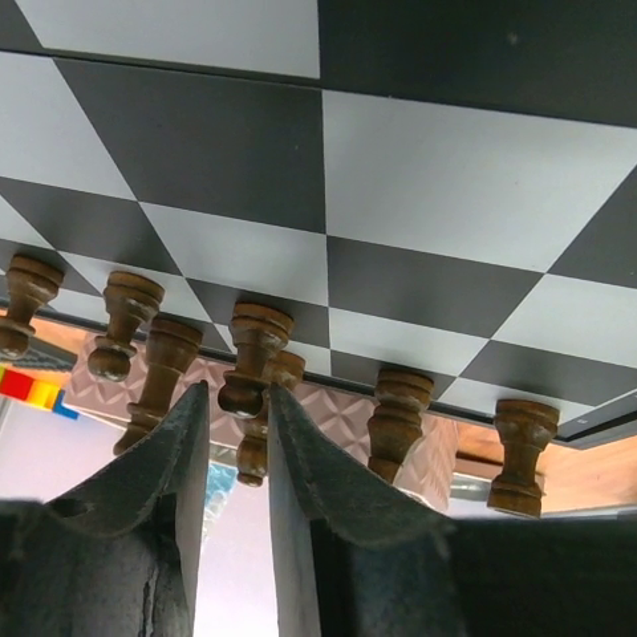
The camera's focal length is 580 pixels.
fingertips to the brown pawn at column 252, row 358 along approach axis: 0.5 cm
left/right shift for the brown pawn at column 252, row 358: Right 0.4 cm
